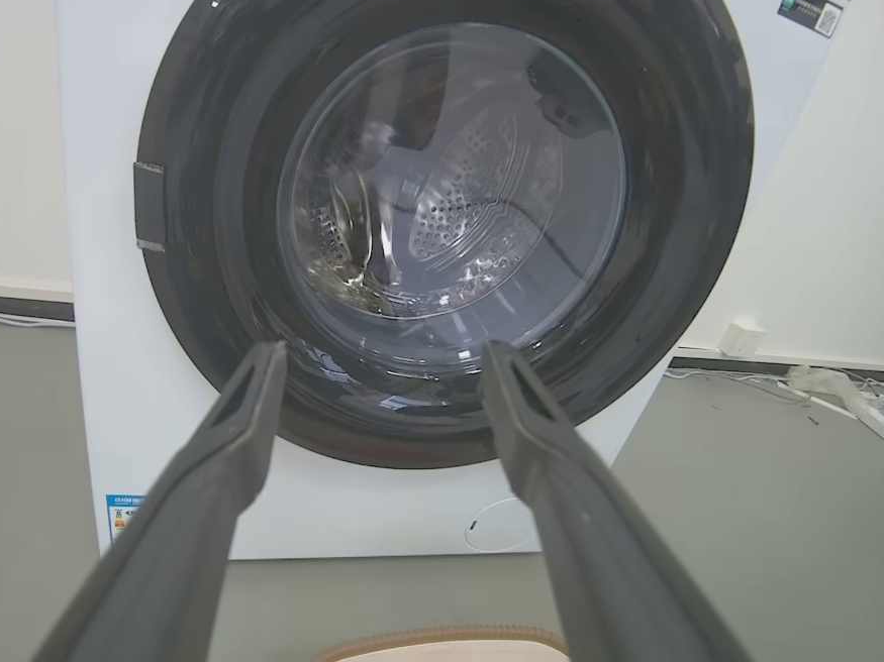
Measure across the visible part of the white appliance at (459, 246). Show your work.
Real size ≈ 53.5 cm
Opposite edges: (72, 246), (729, 246)
Size in the image = 729 - 72 = 657 px
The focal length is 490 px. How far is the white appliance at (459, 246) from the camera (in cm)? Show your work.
Distance = focal length × real size / size in the image = 490 × 53.5 / 657 = 39.9 cm
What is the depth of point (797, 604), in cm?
61.5
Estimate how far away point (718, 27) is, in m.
0.34
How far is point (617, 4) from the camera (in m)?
0.33
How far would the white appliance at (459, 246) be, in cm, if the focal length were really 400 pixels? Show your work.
Distance = focal length × real size / size in the image = 400 × 53.5 / 657 = 32.6 cm
